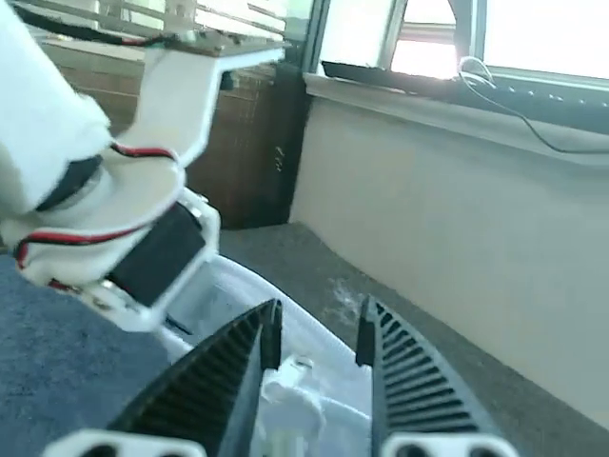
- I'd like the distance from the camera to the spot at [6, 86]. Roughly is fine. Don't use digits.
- ninety-five millimetres
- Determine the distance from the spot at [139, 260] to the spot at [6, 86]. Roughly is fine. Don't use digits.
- fifty-eight millimetres
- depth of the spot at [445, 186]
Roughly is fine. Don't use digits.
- five hundred forty-four millimetres
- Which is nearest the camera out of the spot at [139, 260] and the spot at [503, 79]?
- the spot at [139, 260]
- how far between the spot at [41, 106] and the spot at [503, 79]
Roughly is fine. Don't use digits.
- nine hundred five millimetres
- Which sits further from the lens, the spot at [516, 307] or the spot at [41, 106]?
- the spot at [516, 307]
